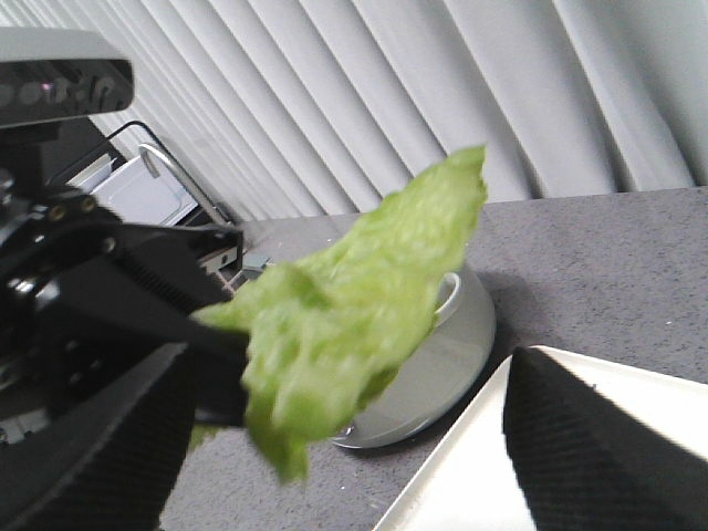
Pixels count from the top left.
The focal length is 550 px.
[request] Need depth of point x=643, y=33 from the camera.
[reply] About 21.6 inches.
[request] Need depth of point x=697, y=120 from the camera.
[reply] About 22.6 inches.
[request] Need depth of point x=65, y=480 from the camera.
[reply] About 2.6 inches.
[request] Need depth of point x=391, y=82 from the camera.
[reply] About 33.2 inches.
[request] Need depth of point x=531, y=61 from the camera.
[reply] About 25.4 inches.
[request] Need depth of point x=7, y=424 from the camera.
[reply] About 7.0 inches.
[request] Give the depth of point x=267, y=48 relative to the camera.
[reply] About 40.3 inches.
